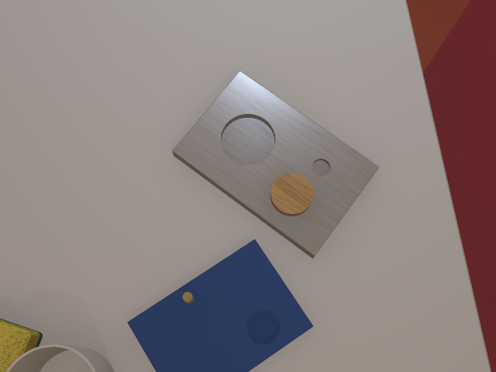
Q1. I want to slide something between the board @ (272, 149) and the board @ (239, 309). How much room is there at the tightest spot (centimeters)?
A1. approx. 2 cm

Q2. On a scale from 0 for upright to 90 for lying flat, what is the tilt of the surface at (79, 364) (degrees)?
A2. approx. 90 degrees

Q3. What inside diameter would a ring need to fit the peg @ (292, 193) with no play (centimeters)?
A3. approx. 4 cm

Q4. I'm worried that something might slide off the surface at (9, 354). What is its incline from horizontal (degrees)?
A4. approx. 0 degrees

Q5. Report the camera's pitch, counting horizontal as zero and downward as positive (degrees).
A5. approx. 74 degrees

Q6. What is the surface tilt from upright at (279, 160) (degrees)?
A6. approx. 90 degrees

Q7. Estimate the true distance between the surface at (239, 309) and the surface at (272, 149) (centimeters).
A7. approx. 14 cm

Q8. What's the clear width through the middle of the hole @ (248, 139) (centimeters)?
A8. approx. 5 cm

